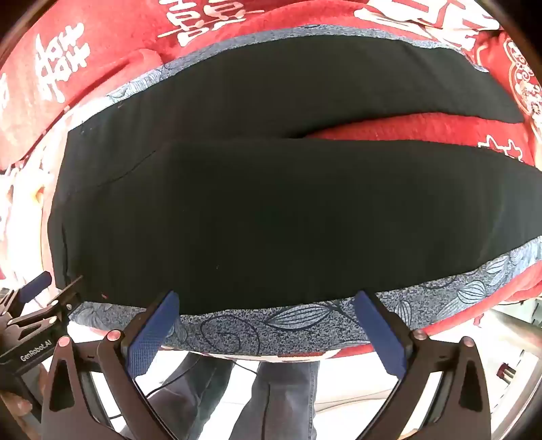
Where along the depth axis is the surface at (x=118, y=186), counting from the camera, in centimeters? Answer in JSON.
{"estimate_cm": 16.8}
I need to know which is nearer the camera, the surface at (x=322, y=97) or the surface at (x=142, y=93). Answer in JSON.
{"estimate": "surface at (x=322, y=97)"}
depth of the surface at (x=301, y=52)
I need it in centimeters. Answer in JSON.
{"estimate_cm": 14.6}
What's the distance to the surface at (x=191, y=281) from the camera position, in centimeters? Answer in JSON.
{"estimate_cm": 14.9}
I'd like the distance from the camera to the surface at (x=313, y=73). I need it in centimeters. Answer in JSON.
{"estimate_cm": 14.3}
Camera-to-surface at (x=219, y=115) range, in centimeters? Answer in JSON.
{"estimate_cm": 15.5}
